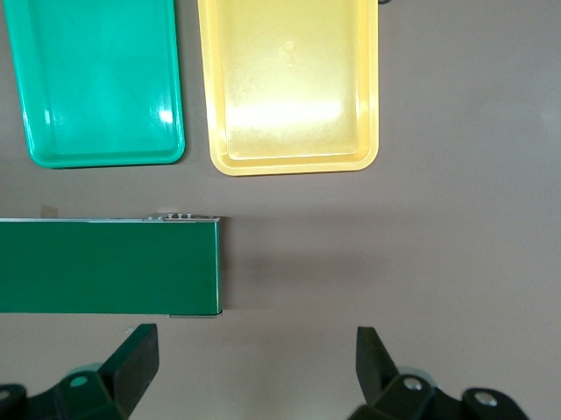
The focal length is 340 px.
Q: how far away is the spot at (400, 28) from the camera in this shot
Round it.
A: 21 inches.
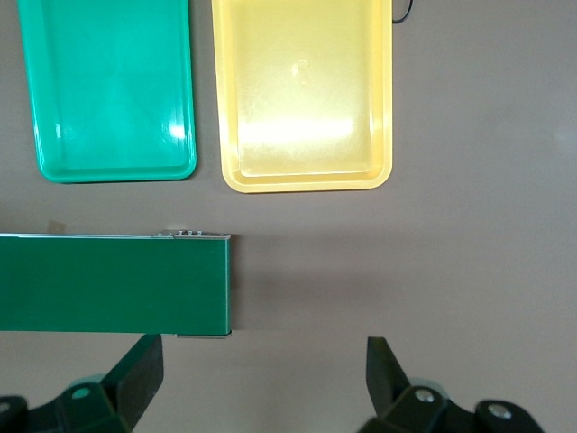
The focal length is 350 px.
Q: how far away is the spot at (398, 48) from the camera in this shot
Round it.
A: 21 inches.
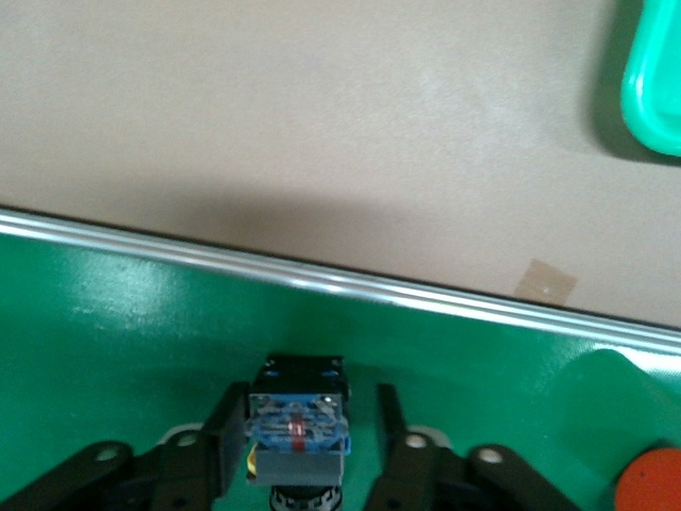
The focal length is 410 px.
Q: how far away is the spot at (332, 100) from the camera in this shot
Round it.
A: 8 inches.
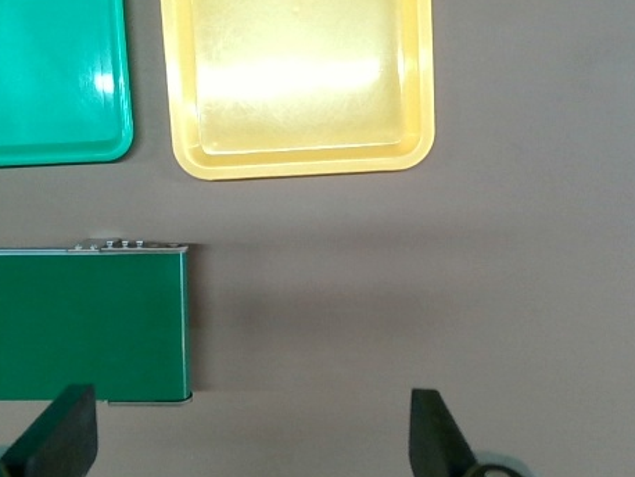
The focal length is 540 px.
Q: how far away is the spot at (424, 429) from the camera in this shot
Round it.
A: 5 inches.
